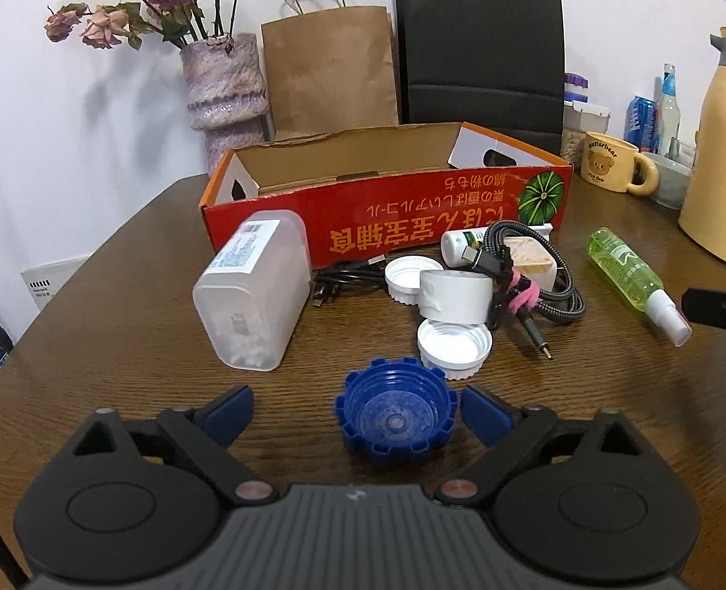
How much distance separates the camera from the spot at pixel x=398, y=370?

About 17.0 cm.

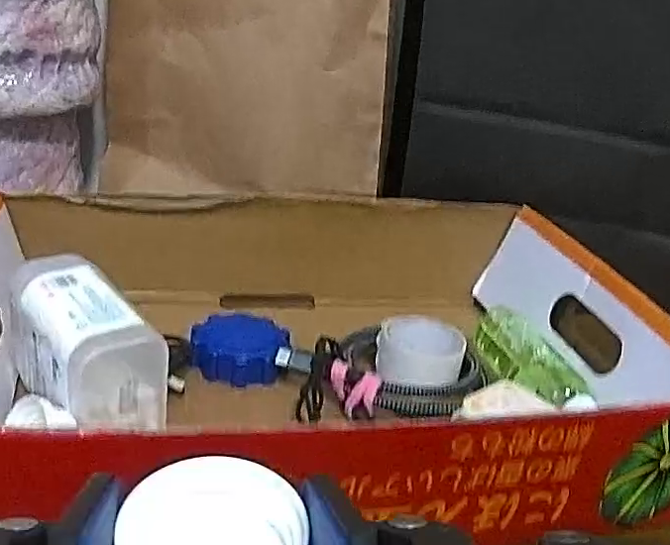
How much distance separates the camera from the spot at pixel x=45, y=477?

About 20.7 cm.

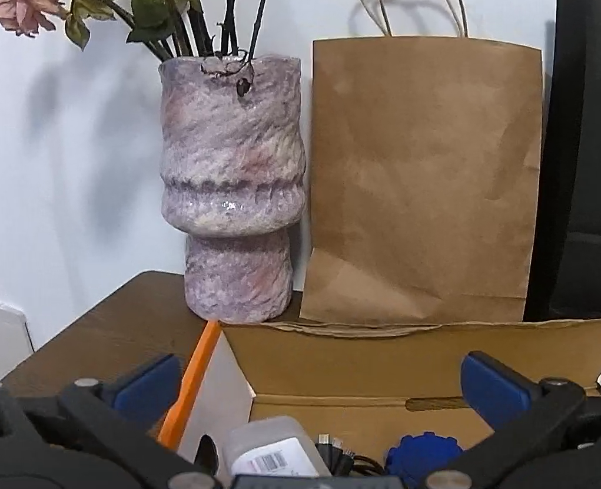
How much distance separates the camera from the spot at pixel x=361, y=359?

About 29.0 cm.

